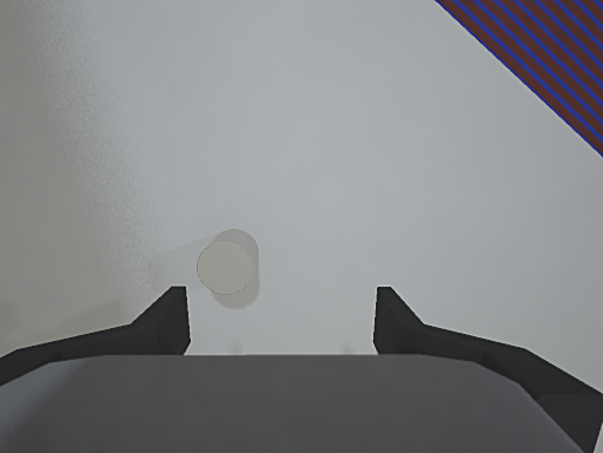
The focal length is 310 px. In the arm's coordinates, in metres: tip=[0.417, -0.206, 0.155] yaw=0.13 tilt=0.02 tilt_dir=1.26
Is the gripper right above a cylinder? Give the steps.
Cylinder: pixel (227, 262)
Spot straight below the gripper: (287, 236)
Error right in the image ≈ -0.032 m
Error up in the image ≈ -0.007 m
Image right, in the arm's axes = (cos(yaw), sin(yaw)) = (cos(0.13), sin(0.13)) = (0.992, 0.130)
Image up, in the arm's axes = (-sin(yaw), cos(yaw)) = (-0.130, 0.992)
Move = error right * image right + error up * image up = -0.032 * (0.992, 0.130) + (-0.007) * (-0.130, 0.992) = (-0.031, -0.011) m
New position = tip + move = (0.417, -0.206) + (-0.031, -0.011) = (0.386, -0.217) m
Distance to move = sqrt((-0.031)^2 + (-0.011)^2) = 0.033 m
Lined up (within 0.02 m)? 0.033 >= 0.02, so no
